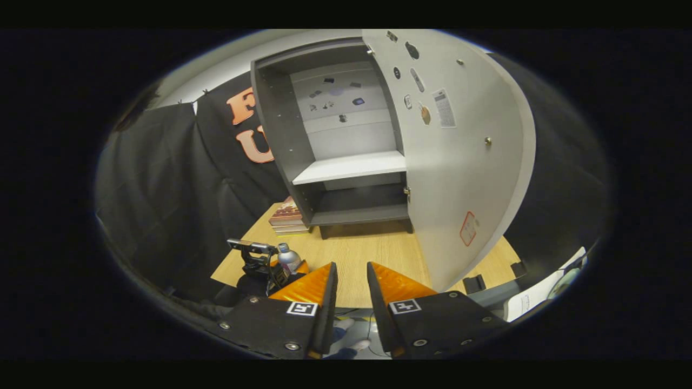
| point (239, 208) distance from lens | 1122mm |
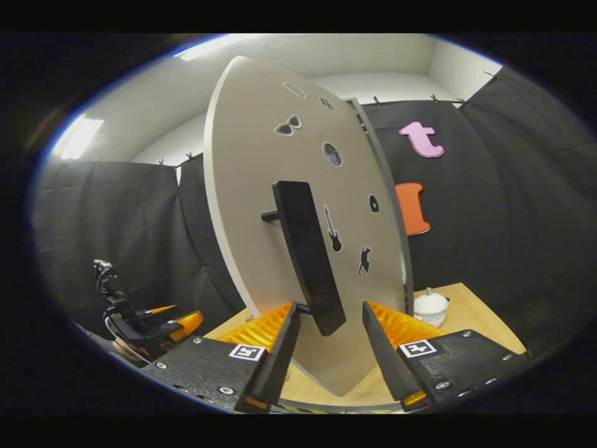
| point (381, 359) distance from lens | 70mm |
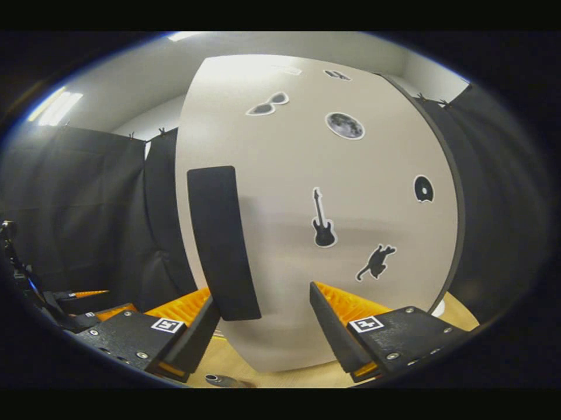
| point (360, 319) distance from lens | 69mm |
